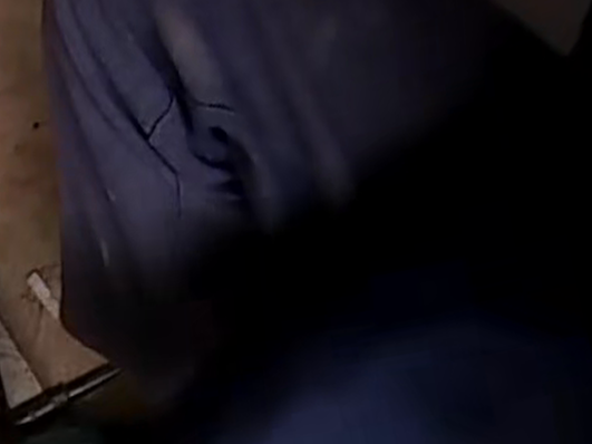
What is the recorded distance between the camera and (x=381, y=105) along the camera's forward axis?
14.86 inches

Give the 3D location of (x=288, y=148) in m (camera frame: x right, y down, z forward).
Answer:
(-0.004, -0.031, 0.375)

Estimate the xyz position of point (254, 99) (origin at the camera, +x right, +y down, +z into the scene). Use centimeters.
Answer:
(-1.7, -5.1, 36.6)

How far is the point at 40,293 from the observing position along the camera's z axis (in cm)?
78.2

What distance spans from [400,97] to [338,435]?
13.9 centimetres

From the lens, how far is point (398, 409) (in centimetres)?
34.6

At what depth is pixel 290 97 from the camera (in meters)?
0.368

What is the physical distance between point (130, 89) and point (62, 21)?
0.043 meters

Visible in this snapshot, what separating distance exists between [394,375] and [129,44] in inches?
6.50

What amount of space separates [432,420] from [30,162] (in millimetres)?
600

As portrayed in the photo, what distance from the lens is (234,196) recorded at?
42.5 cm

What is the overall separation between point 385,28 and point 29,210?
543 mm

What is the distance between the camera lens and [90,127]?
16.29 inches

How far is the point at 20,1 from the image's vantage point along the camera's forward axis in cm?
98.2

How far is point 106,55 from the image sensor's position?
36.5 centimetres

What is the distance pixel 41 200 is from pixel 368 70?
538 mm

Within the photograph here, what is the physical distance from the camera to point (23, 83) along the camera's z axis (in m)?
0.914

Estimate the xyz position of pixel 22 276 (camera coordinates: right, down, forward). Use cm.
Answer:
(-24.8, 5.0, 78.6)
